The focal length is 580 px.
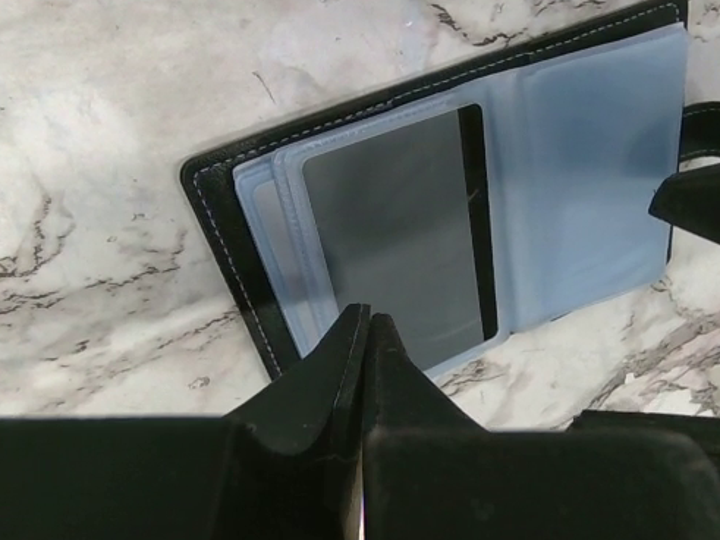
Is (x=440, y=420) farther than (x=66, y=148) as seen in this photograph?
No

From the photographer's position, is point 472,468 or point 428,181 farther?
point 428,181

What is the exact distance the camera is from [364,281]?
0.17m

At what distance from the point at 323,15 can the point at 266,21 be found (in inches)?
0.56

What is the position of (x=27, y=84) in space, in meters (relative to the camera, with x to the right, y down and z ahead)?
(-0.072, -0.040, 0.127)

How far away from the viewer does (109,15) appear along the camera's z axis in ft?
0.41

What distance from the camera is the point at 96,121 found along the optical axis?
0.14 meters

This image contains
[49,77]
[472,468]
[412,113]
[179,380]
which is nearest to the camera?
[472,468]

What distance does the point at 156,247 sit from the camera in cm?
15.4

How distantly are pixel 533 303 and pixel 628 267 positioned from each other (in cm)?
3.8

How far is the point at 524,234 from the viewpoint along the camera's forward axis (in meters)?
0.19

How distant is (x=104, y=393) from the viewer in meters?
0.17

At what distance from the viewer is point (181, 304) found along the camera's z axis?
0.540ft

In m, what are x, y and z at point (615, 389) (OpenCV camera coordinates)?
(0.119, 0.056, 0.262)

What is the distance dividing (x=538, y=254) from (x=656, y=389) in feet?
0.44

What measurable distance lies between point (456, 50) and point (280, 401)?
11.3cm

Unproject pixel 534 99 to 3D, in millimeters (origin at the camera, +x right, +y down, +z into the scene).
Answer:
(51, -50, 164)

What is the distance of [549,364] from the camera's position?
0.24 meters

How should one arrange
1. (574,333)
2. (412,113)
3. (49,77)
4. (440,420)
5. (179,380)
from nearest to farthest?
(440,420) → (49,77) → (412,113) → (179,380) → (574,333)

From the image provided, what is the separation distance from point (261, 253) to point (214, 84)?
4.6 centimetres

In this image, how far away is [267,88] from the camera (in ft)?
0.47

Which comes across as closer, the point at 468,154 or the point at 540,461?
the point at 540,461

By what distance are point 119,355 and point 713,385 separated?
0.29 m
